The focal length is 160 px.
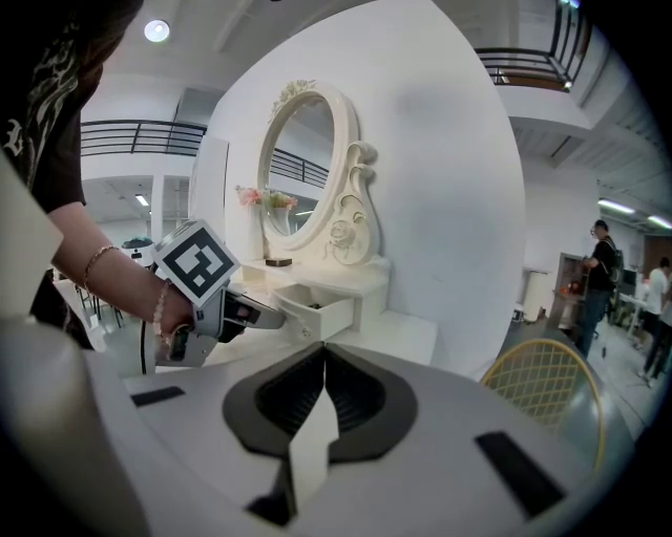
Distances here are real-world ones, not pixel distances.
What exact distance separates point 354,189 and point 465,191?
245 millimetres

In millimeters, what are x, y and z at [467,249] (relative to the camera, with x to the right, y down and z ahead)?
(269, -39, 256)

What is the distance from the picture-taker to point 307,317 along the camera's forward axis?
0.220 m

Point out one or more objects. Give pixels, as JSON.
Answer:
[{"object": "mirror", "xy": [305, 168]}]

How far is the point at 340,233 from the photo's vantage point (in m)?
0.377

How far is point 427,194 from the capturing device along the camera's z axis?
292 millimetres

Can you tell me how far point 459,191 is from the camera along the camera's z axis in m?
0.249

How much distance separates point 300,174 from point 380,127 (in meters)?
0.342

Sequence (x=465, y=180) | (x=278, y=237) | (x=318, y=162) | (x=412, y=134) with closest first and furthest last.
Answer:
1. (x=465, y=180)
2. (x=412, y=134)
3. (x=318, y=162)
4. (x=278, y=237)

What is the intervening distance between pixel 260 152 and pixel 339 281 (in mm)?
719

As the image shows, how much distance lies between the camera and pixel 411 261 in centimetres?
33.4

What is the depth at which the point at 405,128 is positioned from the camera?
0.286 m

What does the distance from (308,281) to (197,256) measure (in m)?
0.209

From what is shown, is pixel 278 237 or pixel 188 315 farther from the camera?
pixel 278 237

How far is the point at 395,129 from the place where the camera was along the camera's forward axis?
0.991 feet

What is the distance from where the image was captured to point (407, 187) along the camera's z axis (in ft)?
1.037

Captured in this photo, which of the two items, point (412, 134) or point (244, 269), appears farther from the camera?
point (244, 269)

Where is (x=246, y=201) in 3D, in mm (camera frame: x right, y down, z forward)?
(-339, -267, 559)
